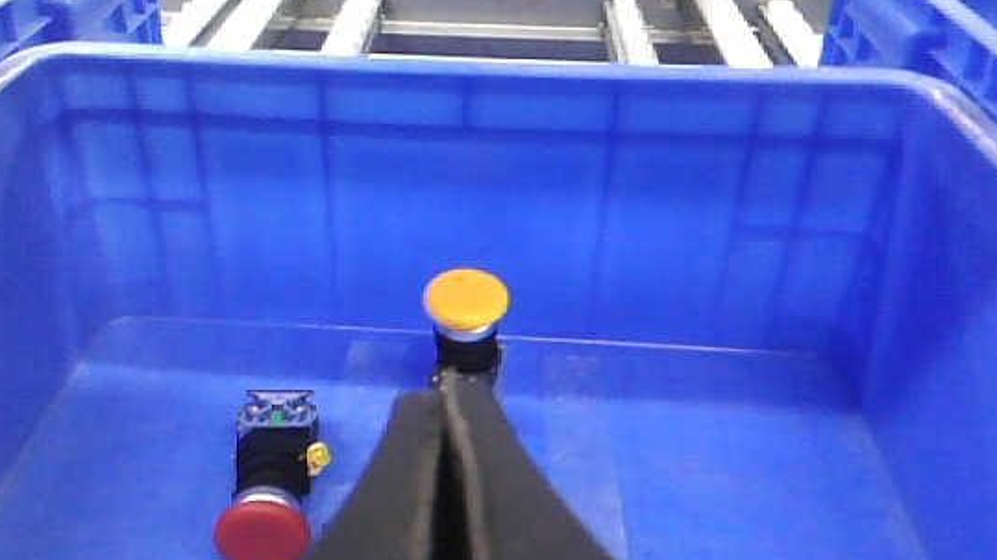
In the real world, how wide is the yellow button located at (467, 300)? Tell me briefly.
Looks like 37 mm.
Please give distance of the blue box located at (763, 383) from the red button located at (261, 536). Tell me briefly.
Around 253 mm, point to point.
